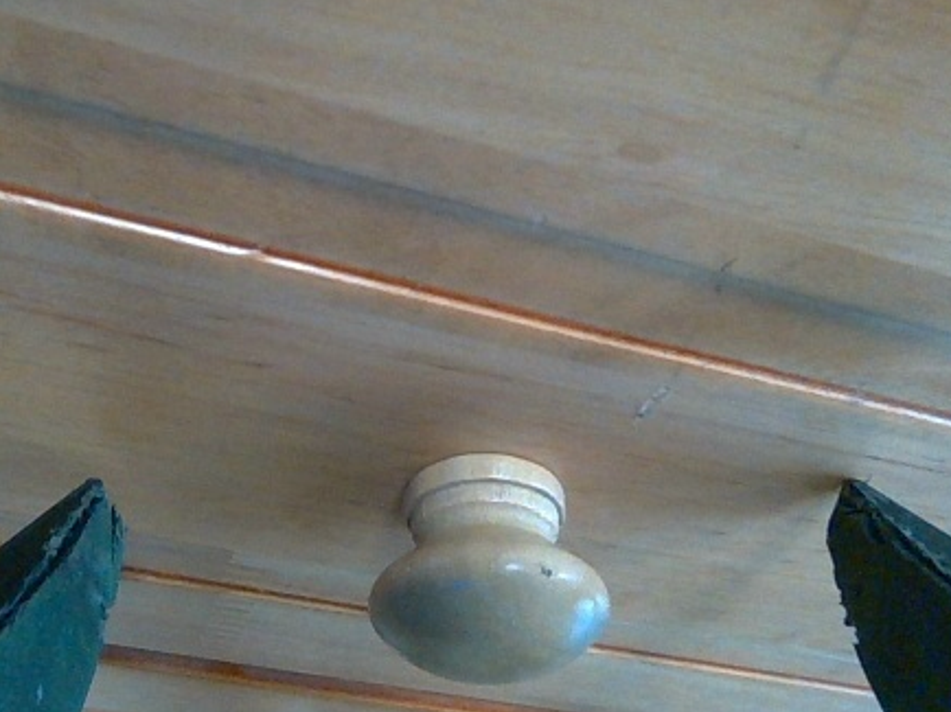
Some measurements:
**Question:** What's the straight-line gap from fingertip to the drawer near 12,362?
**Answer:** Approx. 5.0cm

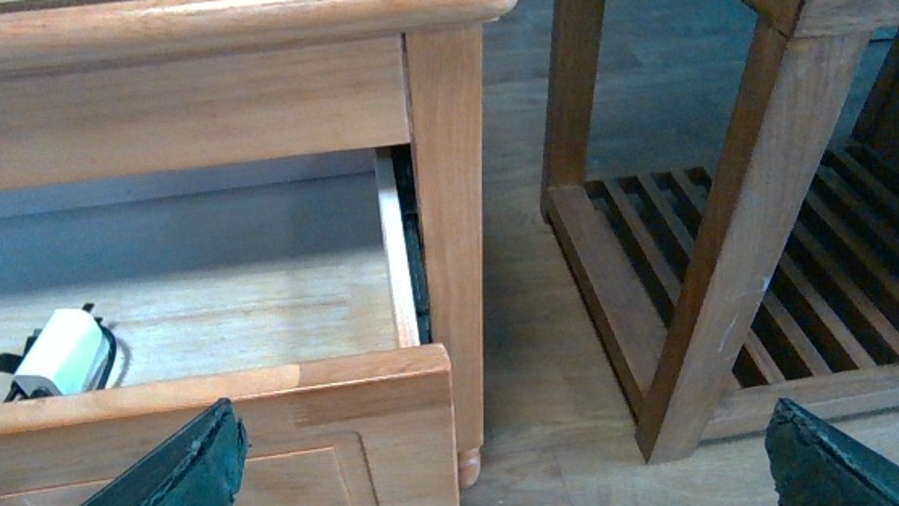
**Question:** What's the straight-line gap from fingertip to the drawer near 327,443?
**Answer:** Approx. 17.3cm

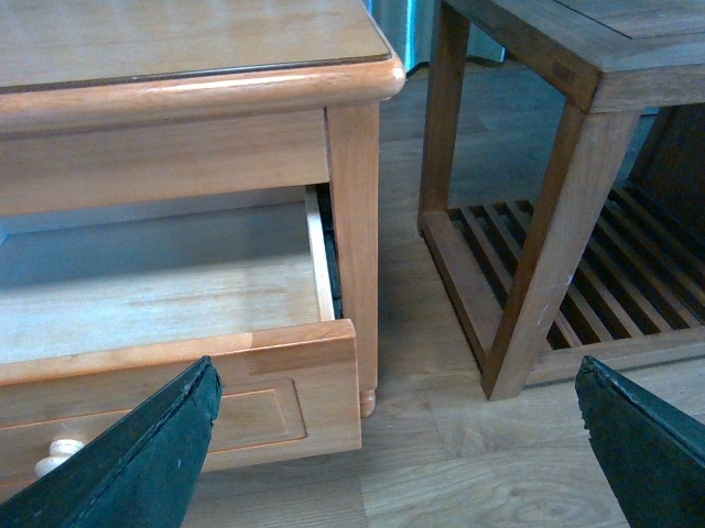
**Question:** What's the straight-line gap from fingertip to the drawer near 277,375?
**Answer:** Approx. 16.3cm

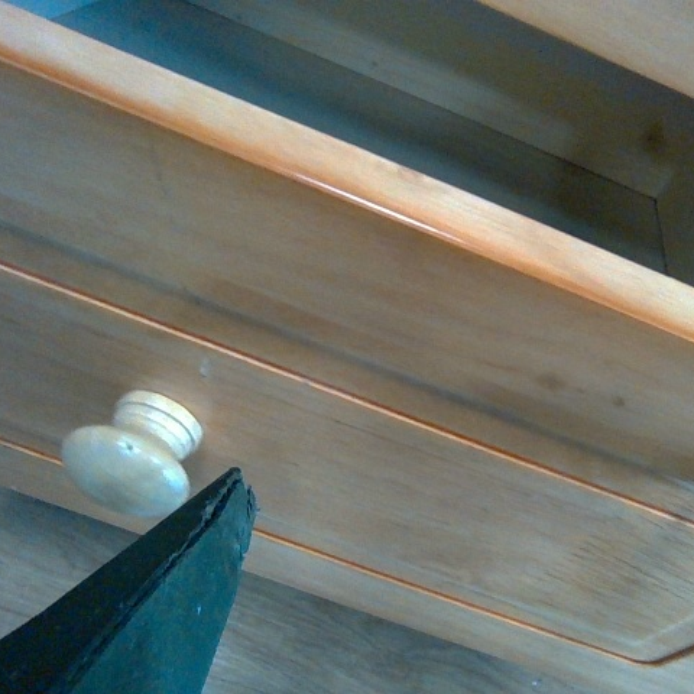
**Question:** What's the straight-line gap from fingertip to the drawer near 470,407?
**Answer:** Approx. 1.4cm

